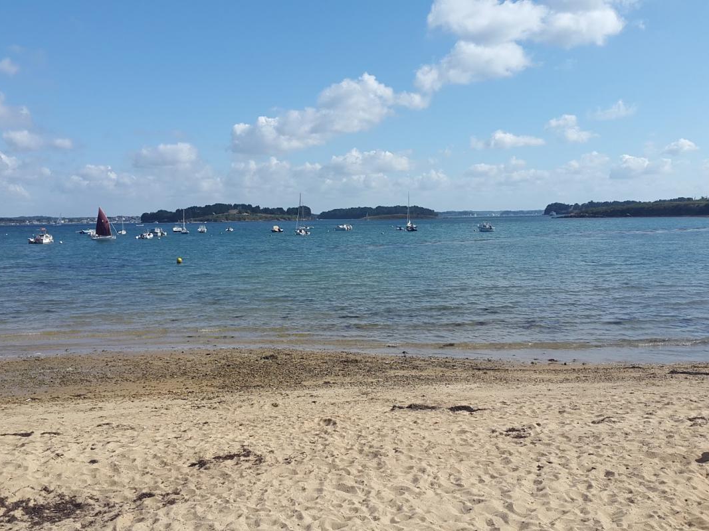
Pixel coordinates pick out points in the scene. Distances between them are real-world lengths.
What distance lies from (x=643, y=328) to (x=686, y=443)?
14.0 meters

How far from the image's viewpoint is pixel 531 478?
318 inches

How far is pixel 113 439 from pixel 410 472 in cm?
497

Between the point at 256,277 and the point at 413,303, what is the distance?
16013 millimetres

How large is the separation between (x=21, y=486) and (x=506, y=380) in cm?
1056

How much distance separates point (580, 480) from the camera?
7962 millimetres

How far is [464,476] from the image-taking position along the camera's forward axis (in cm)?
819

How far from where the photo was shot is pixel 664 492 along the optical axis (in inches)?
298

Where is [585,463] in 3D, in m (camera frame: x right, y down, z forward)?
(3.27, 2.82, 8.47)

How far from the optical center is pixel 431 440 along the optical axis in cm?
959

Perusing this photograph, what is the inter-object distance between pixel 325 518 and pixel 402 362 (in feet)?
33.4

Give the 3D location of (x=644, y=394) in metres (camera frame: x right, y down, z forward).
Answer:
(5.92, 2.64, 12.19)

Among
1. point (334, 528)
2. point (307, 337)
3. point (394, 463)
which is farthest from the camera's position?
point (307, 337)

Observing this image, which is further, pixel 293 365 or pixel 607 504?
pixel 293 365

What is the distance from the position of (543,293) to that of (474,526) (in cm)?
2579

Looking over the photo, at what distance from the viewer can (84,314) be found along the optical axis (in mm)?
26098

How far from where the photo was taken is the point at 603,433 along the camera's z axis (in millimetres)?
9616

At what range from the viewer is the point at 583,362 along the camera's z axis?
679 inches

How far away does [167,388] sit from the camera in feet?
46.9

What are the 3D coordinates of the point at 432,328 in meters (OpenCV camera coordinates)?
(2.93, 2.40, 22.36)

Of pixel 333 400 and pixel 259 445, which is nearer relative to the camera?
pixel 259 445

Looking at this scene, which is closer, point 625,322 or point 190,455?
point 190,455

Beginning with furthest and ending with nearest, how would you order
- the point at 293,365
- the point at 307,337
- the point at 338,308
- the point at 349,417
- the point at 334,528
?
the point at 338,308, the point at 307,337, the point at 293,365, the point at 349,417, the point at 334,528
